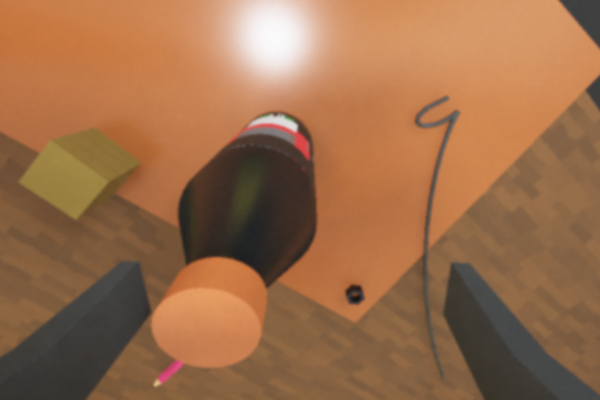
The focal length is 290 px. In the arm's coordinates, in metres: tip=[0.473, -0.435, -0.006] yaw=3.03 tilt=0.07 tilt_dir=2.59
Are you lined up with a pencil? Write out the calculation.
Pencil: at (167, 373)
Where the gripper would land: (299, 223)
Error right in the image ≈ -0.174 m
Error up in the image ≈ -0.284 m
Image right, in the arm's axes = (cos(yaw), sin(yaw)) = (cos(3.03), sin(3.03)) = (-0.994, 0.111)
Image up, in the arm's axes = (-sin(yaw), cos(yaw)) = (-0.111, -0.994)
Move = error right × image right + error up × image up = -0.174 × (-0.994, 0.111) + (-0.284) × (-0.111, -0.994) = (0.204, 0.263) m
Goal = tip + move = (0.473, -0.435) + (0.204, 0.263) = (0.677, -0.172) m
Distance to move = √(0.204² + 0.263²) = 0.333 m
Lined up (within 0.02 m)? 0.333 ≥ 0.02, so no
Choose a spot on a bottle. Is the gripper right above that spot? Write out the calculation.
Bottle: at (238, 230)
Where the gripper would land: (299, 223)
Error right in the image ≈ -0.020 m
Error up in the image ≈ 0.010 m, ignoring height (the point only appears below the landing spot because of the viewpoint)
Image right, in the arm's axes = (cos(yaw), sin(yaw)) = (cos(3.03), sin(3.03)) = (-0.994, 0.111)
Image up, in the arm's axes = (-sin(yaw), cos(yaw)) = (-0.111, -0.994)
Move = error right × image right + error up × image up = -0.020 × (-0.994, 0.111) + 0.010 × (-0.111, -0.994) = (0.019, -0.012) m
Goal = tip + move = (0.473, -0.435) + (0.019, -0.012) = (0.492, -0.447) m
Distance to move = √(0.019² + (-0.012)²) = 0.022 m
Lined up (within 0.02 m)? 0.022 ≥ 0.02, so no
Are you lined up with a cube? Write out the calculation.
Cube: at (79, 172)
Where the gripper would land: (299, 223)
Error right in the image ≈ -0.170 m
Error up in the image ≈ -0.010 m, ignoring height (the point only appears above the landing spot because of the viewpoint)
Image right, in the arm's axes = (cos(yaw), sin(yaw)) = (cos(3.03), sin(3.03)) = (-0.994, 0.111)
Image up, in the arm's axes = (-sin(yaw), cos(yaw)) = (-0.111, -0.994)
Move = error right × image right + error up × image up = -0.170 × (-0.994, 0.111) + (-0.010) × (-0.111, -0.994) = (0.170, -0.009) m
Goal = tip + move = (0.473, -0.435) + (0.170, -0.009) = (0.643, -0.444) m
Distance to move = √(0.170² + (-0.009)²) = 0.170 m
Lined up (within 0.02 m)? 0.170 ≥ 0.02, so no
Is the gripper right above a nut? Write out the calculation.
Nut: at (355, 298)
Where the gripper would land: (299, 223)
Error right in the image ≈ 0.054 m
Error up in the image ≈ -0.186 m
Image right, in the arm's axes = (cos(yaw), sin(yaw)) = (cos(3.03), sin(3.03)) = (-0.994, 0.111)
Image up, in the arm's axes = (-sin(yaw), cos(yaw)) = (-0.111, -0.994)
Move = error right × image right + error up × image up = 0.054 × (-0.994, 0.111) + (-0.186) × (-0.111, -0.994) = (-0.033, 0.191) m
Goal = tip + move = (0.473, -0.435) + (-0.033, 0.191) = (0.440, -0.244) m
Distance to move = √((-0.033)² + 0.191²) = 0.194 m
Lined up (within 0.02 m)? 0.194 ≥ 0.02, so no
